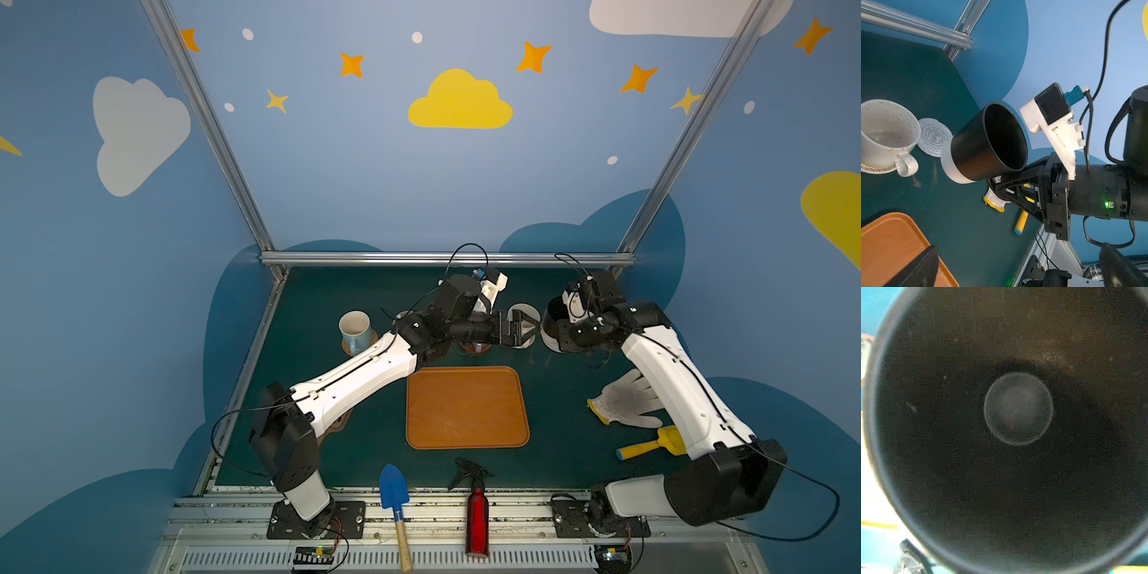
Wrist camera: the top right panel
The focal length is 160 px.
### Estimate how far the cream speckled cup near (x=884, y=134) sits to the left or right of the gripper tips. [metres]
0.275 metres to the left, more or less.

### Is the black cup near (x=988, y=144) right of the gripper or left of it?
My answer: left.

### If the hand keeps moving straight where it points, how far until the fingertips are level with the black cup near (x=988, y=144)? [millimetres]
Close to 98 millimetres.

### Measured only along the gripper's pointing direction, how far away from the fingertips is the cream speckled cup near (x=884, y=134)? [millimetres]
The cream speckled cup near (x=884, y=134) is 259 millimetres ahead.

